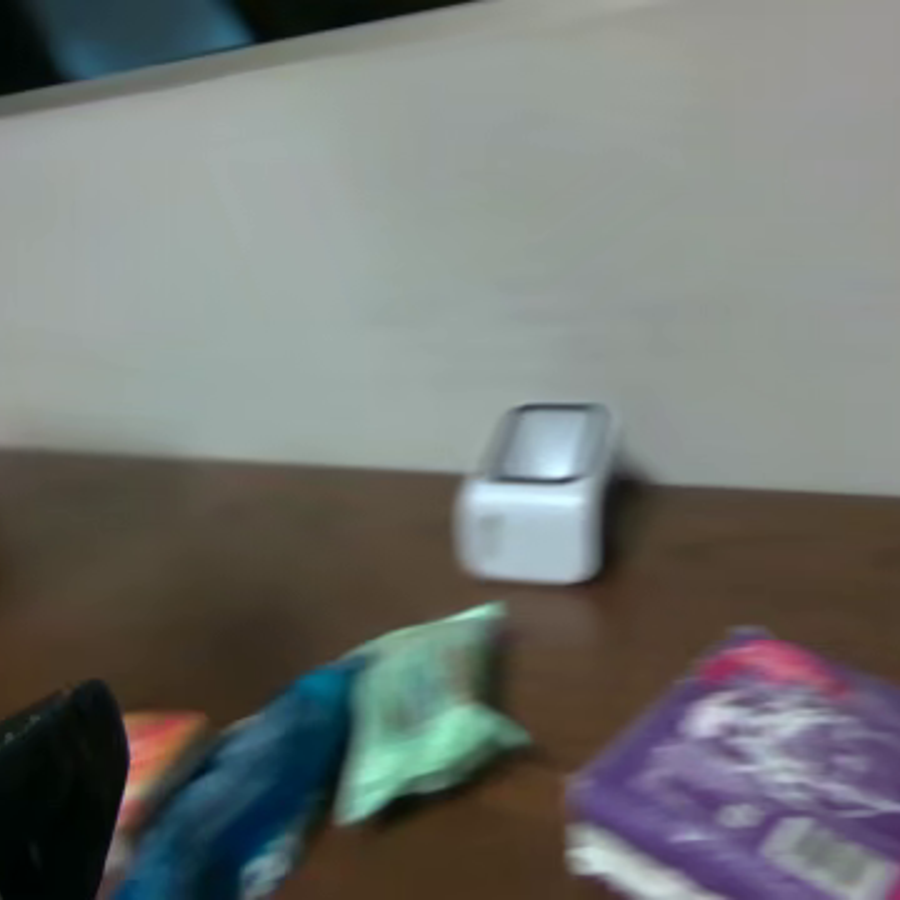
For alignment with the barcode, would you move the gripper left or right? right
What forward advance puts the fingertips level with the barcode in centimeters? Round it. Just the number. 10
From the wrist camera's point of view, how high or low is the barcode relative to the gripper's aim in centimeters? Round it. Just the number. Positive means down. 15
